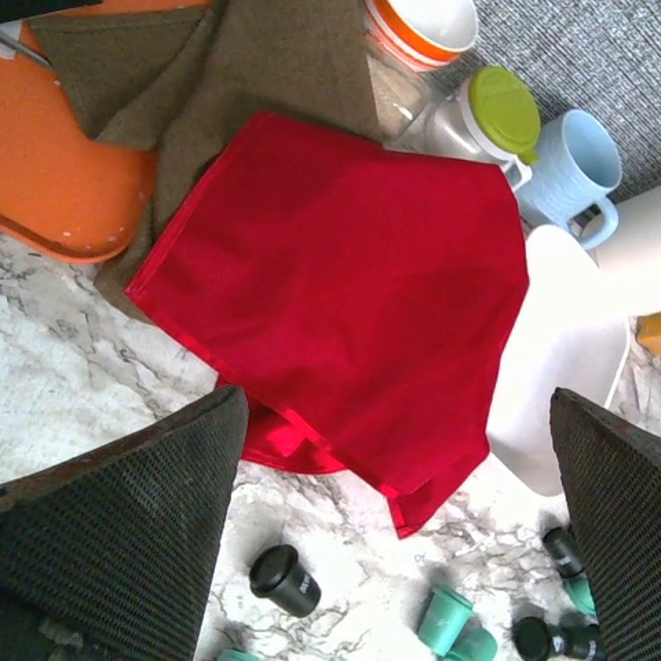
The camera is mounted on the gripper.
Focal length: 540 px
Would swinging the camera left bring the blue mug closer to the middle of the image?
No
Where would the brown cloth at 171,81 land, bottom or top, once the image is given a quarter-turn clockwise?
Top
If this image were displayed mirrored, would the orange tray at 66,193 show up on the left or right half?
Right
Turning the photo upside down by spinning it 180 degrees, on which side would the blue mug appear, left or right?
Left
